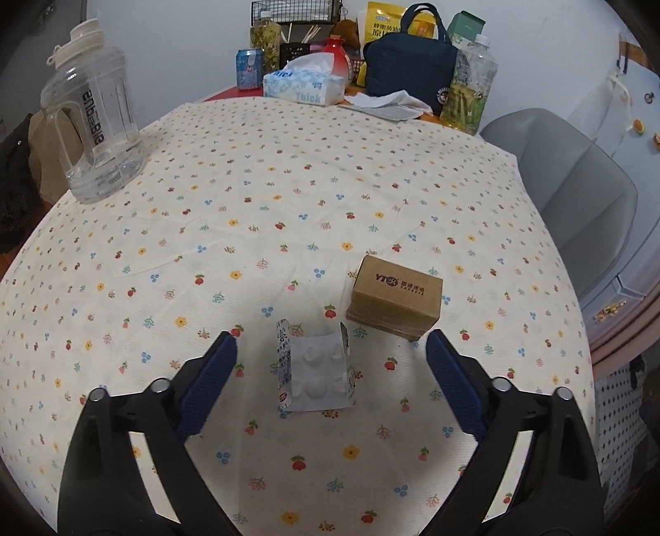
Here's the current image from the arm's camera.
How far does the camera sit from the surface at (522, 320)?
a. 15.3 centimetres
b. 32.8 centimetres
a.
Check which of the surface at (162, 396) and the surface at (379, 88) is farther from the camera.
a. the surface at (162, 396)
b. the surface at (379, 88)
b.
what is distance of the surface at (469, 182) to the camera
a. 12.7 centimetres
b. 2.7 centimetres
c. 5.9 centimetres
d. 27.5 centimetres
d.
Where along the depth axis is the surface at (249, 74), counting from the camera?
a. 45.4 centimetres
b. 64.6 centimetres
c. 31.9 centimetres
a.
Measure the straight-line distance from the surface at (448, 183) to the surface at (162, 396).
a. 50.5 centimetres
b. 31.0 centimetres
b.
